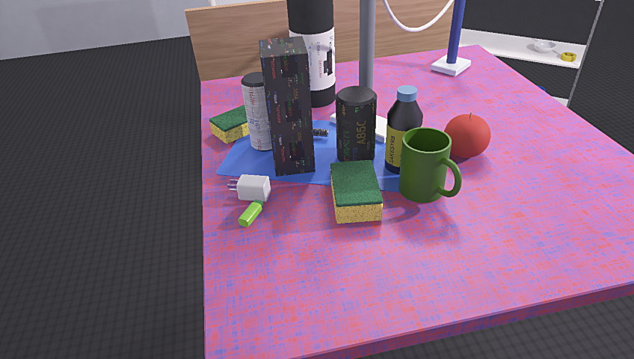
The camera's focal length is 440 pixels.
does the plug at [251, 187] sit further than 0.4 m away from the lens
(yes/no) -> yes
Camera-to-sponge at [230, 125] range? Answer in a sentence. -> From the lens, the sponge at [230, 125] is about 0.821 m away.
What is the range offset of the spot at [306, 43] behind the spot at [307, 163]? Answer in a sentence. -> Behind the spot at [307, 163], at a greater camera distance, sits the spot at [306, 43], by 0.111 m.
